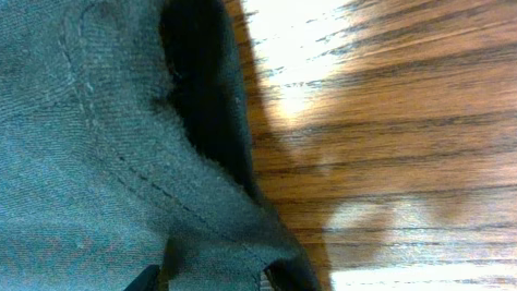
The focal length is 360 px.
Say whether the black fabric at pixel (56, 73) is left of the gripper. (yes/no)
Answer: Yes
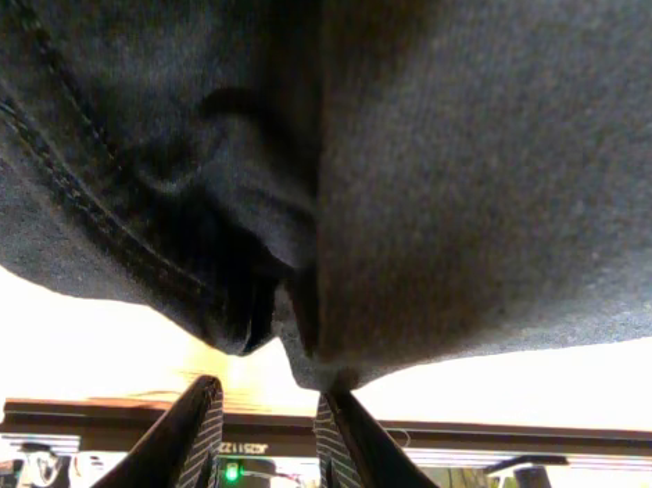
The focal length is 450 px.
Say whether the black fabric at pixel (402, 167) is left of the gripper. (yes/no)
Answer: No
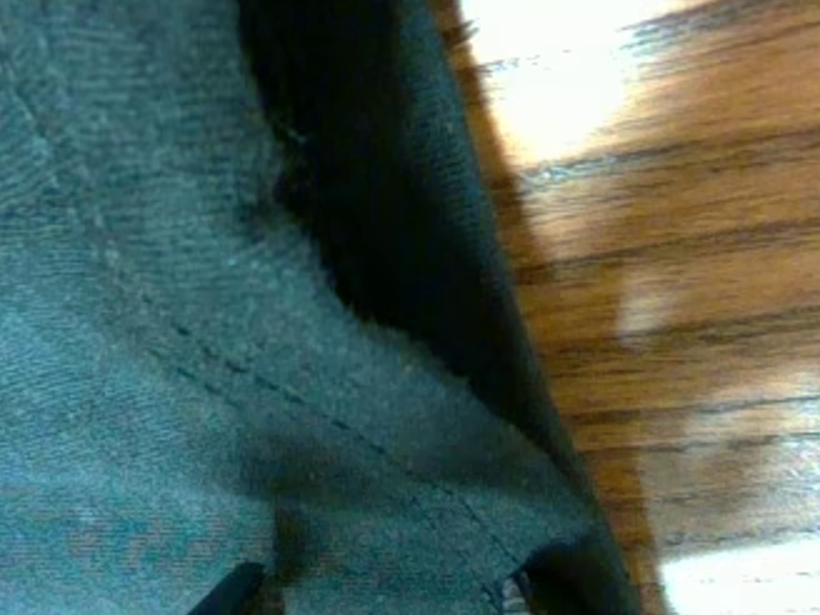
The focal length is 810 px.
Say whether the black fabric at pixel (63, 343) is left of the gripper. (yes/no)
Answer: Yes
